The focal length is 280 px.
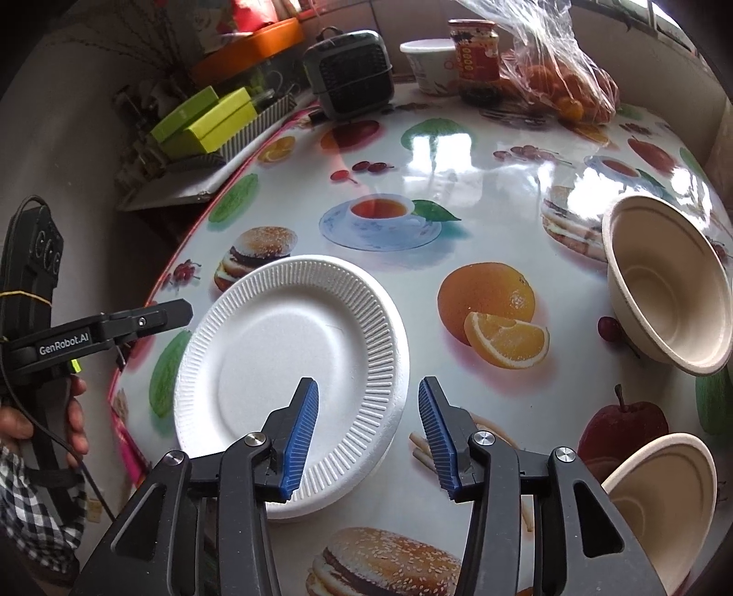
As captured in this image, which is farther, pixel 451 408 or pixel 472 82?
pixel 472 82

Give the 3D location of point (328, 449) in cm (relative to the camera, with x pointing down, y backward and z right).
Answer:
(7.0, -13.1, -1.9)

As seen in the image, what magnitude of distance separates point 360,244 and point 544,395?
0.563ft

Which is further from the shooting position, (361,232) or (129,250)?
(129,250)

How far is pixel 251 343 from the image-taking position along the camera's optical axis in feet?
0.63

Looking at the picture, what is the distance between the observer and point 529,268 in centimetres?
17.1

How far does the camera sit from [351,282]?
176 millimetres

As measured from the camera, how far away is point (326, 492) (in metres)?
0.11

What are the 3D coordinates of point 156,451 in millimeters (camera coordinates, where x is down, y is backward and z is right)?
(132, -187, -198)

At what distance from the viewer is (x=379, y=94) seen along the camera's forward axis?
32.3 cm

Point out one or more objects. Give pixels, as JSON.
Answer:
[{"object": "bowls", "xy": [664, 284]}]

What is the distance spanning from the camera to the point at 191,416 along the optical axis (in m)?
0.16

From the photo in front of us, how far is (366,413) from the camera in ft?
0.44

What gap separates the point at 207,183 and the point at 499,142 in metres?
0.47

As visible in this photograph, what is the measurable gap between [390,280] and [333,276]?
40mm

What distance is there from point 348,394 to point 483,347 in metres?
0.08

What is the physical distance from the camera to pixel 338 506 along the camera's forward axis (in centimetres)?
13.6

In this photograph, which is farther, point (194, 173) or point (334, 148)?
point (194, 173)
